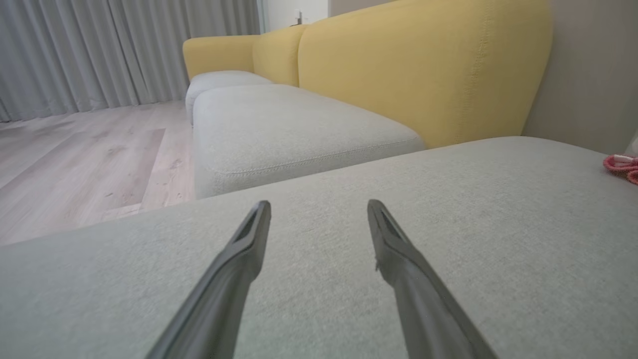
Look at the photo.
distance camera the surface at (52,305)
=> 0.164 m
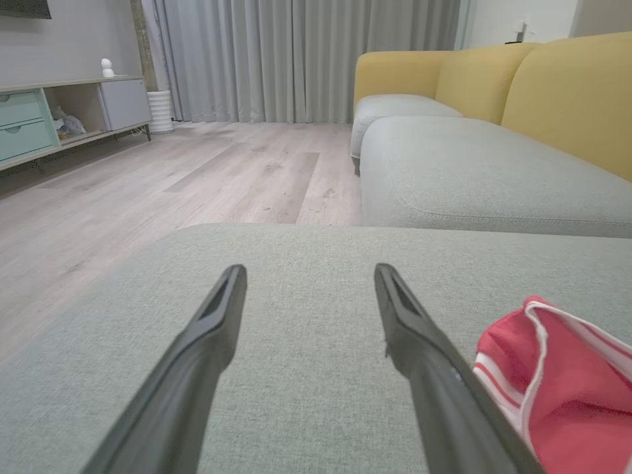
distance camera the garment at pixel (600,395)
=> 0.156 m
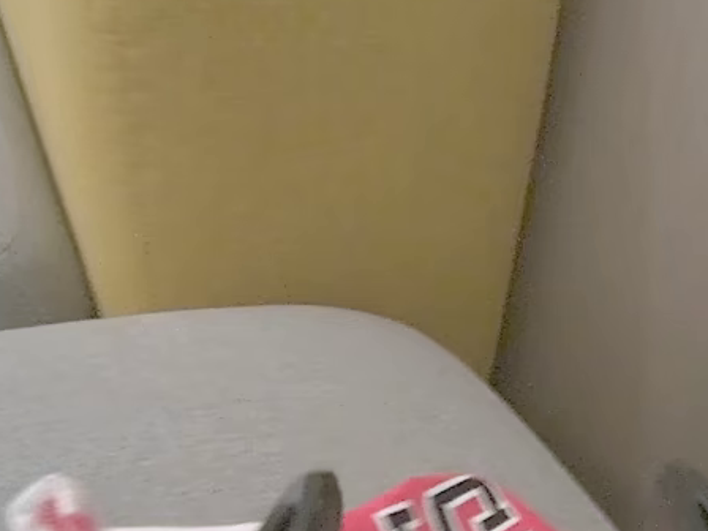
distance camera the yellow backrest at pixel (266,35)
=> 0.477 m
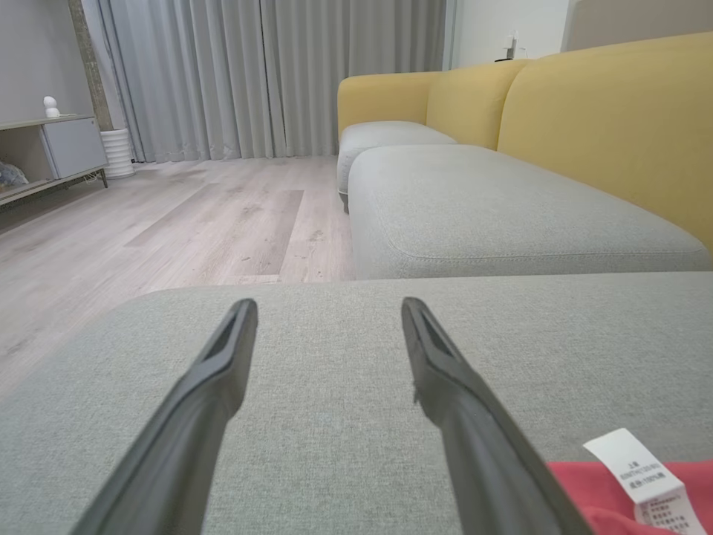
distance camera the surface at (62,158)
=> 2.049 m
